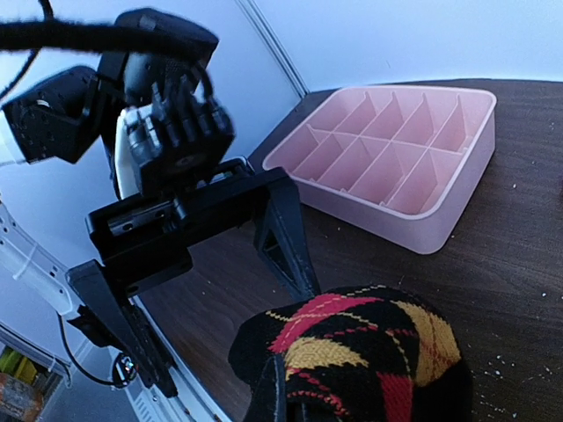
depth at point (266,358) (millimeters) = 114
camera-to-point (84,191) distance (millimeters) = 542
camera-to-point (283,366) distance (millimeters) = 81
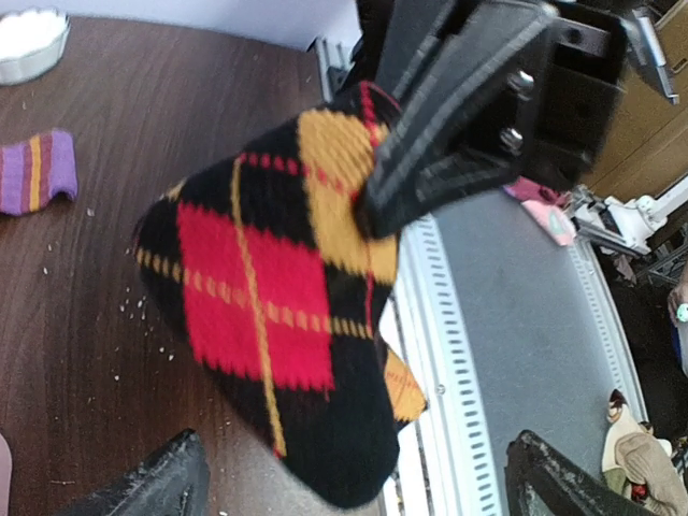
depth at point (645,180) (millimeters) = 1992
camera-to-point (54,399) distance (millimeters) = 185
camera-to-point (80,42) distance (millimeters) = 341
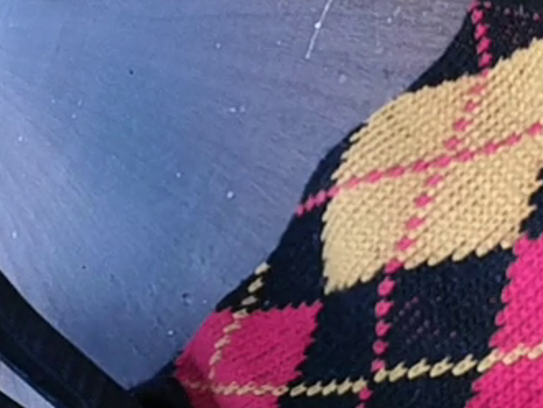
depth at point (426,115) (millimeters) = 86
camera-to-point (478,53) distance (millimeters) = 85
camera-to-point (315,216) distance (millimeters) = 96
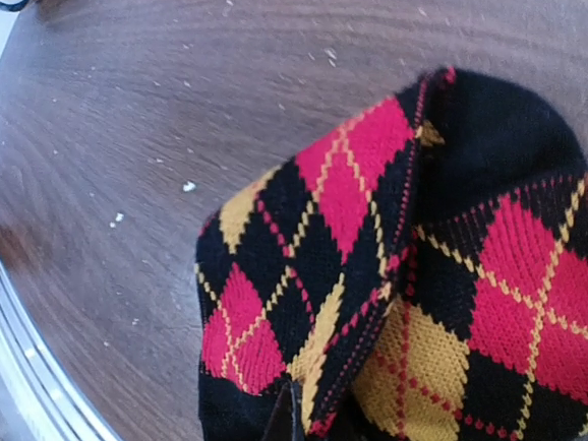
depth at point (101,233) (millimeters) = 164
camera-to-point (381,304) distance (millimeters) = 74
camera-to-point (139,163) distance (millimeters) = 152
